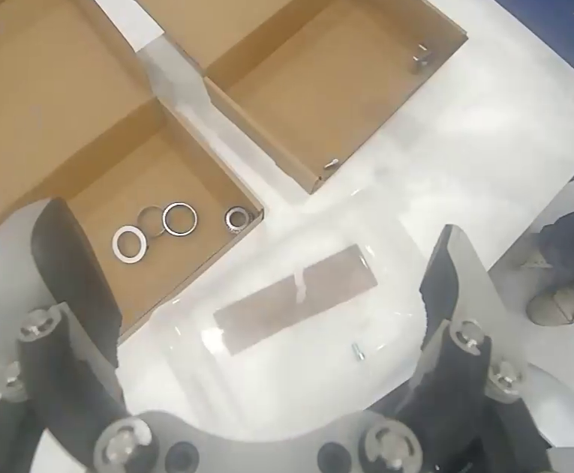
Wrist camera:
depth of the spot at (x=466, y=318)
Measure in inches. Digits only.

3.6

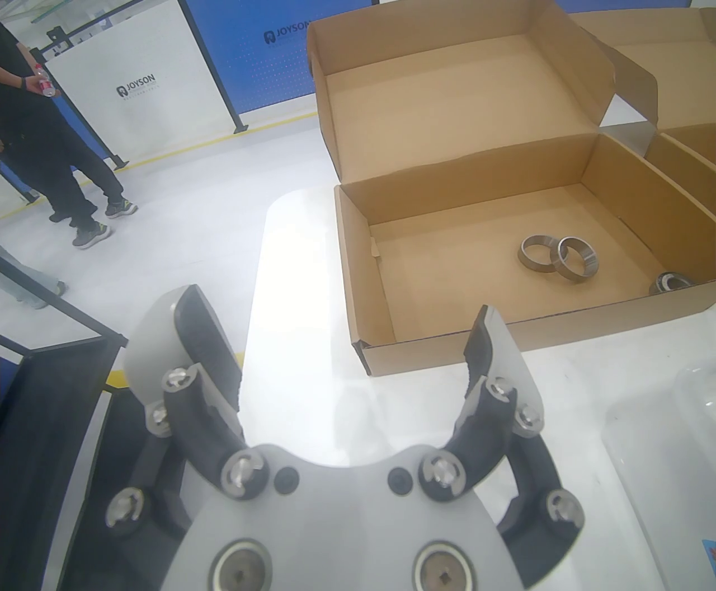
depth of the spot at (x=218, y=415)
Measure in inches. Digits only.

3.0

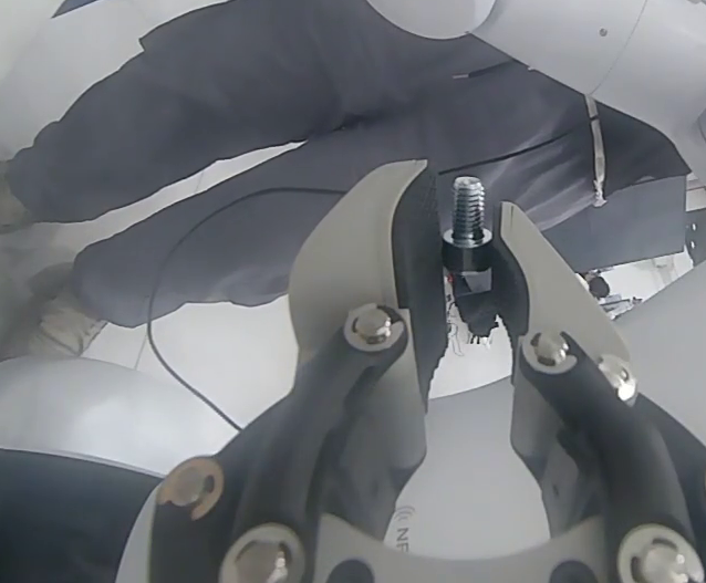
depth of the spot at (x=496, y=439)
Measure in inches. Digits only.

11.7

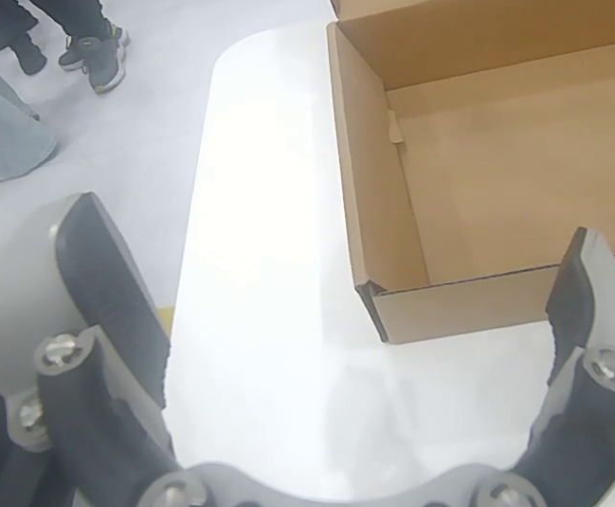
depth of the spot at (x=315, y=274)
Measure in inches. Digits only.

11.4

